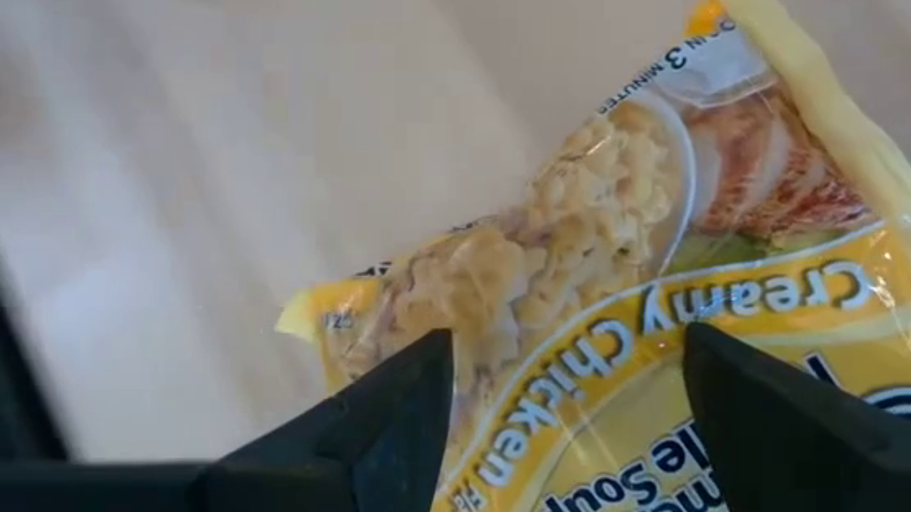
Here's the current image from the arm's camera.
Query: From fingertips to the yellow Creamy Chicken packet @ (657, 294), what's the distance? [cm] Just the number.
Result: 2.1
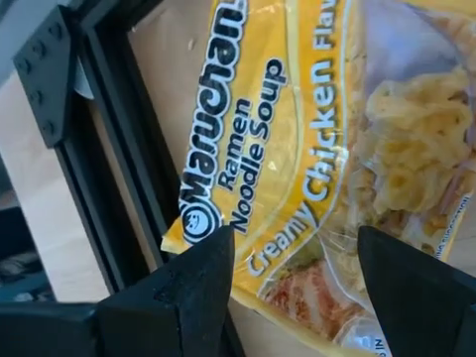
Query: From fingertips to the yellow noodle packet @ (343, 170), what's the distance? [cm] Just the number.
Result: 2.9
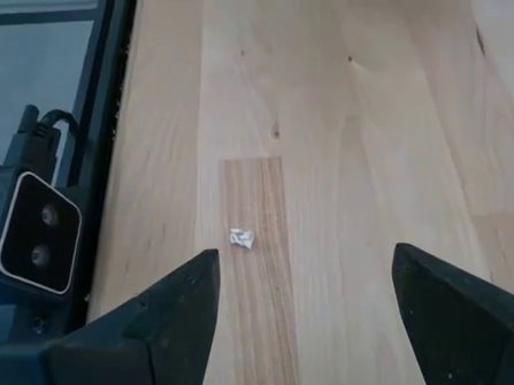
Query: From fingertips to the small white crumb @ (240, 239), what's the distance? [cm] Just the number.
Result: 8.0
